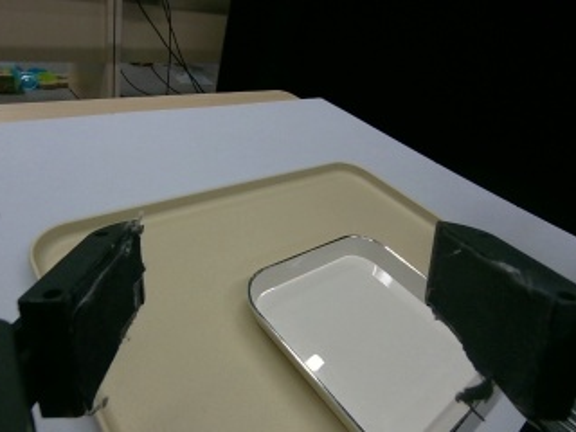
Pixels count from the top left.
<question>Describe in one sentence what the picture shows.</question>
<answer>A robot gripper's view of a pale table holding a beige tray with an empty white rectangular dish on it, with a black area behind and some cables in the background.</answer>
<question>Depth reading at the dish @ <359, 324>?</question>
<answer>~304mm.</answer>
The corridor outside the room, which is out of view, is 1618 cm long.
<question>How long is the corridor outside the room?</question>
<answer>1618 cm</answer>
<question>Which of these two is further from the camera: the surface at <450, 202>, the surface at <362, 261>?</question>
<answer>The surface at <450, 202>.</answer>
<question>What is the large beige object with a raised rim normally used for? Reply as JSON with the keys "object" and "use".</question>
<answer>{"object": "tray", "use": "holding or carrying items"}</answer>
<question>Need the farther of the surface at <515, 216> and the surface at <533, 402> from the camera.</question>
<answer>The surface at <515, 216>.</answer>
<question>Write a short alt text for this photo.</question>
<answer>A white dish with a shiny rim sits on a beige tray between two dark gripper fingers.</answer>
